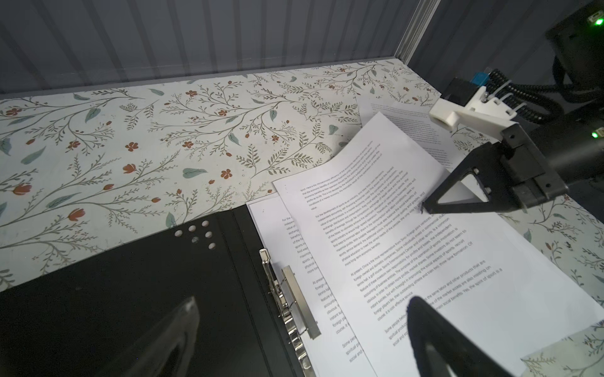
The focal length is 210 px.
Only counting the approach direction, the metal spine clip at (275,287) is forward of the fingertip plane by 10.1 cm.
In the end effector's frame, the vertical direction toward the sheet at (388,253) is down.
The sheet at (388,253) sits 22.3 cm from the gripper's fingertips.
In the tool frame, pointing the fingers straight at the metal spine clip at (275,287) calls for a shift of 2.7 cm to the left and 10.6 cm down.
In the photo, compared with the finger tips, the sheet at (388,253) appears higher.
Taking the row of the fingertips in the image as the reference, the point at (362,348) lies below it.
